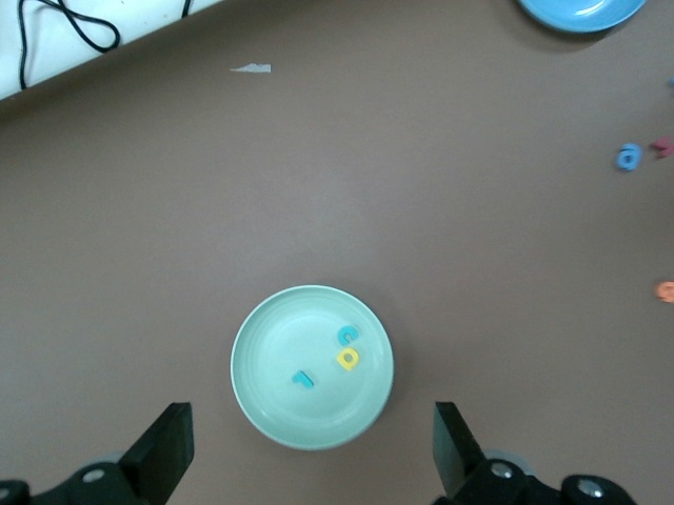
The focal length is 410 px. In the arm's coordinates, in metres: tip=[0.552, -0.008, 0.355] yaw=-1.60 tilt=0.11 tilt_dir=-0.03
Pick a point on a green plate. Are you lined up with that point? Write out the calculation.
Green plate: pixel (269, 395)
Going straight down, the gripper lands at: (332, 313)
Error right in the picture ≈ -0.082 m
Error up in the picture ≈ -0.100 m
Picture right, in the arm's axes = (cos(yaw), sin(yaw)) = (cos(-1.60), sin(-1.60)) = (-0.029, -1.000)
Picture up, in the arm's axes = (-sin(yaw), cos(yaw)) = (1.000, -0.029)
Move = error right * picture right + error up * picture up = -0.082 * (-0.029, -1.000) + (-0.100) * (1.000, -0.029) = (-0.098, 0.085) m
Goal = tip + move = (0.552, -0.008) + (-0.098, 0.085) = (0.454, 0.077) m
Distance to move = sqrt((-0.098)^2 + 0.085^2) = 0.130 m
Lined up (within 0.02 m)? 0.130 >= 0.02, so no
